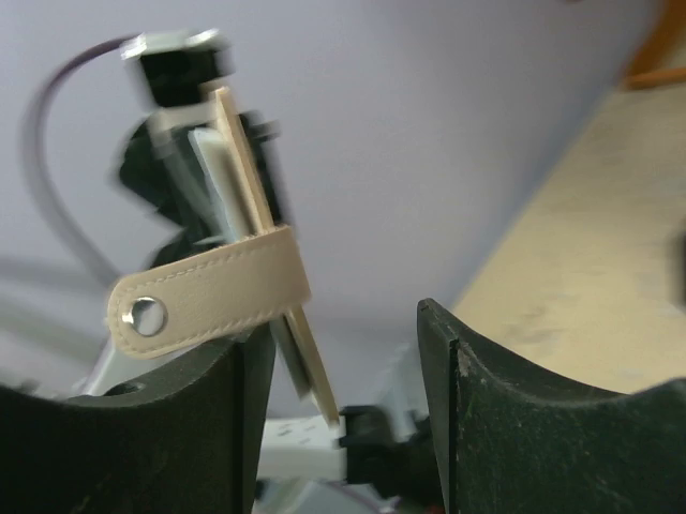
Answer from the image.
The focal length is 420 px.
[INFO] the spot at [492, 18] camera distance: 598 millimetres
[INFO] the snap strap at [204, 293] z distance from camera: 98 millimetres
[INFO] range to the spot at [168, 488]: 66 millimetres
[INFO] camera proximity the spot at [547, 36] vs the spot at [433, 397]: the spot at [433, 397]
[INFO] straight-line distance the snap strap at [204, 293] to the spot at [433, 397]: 71 millimetres
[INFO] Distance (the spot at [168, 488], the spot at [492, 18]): 697 millimetres
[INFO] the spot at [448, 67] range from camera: 620 millimetres
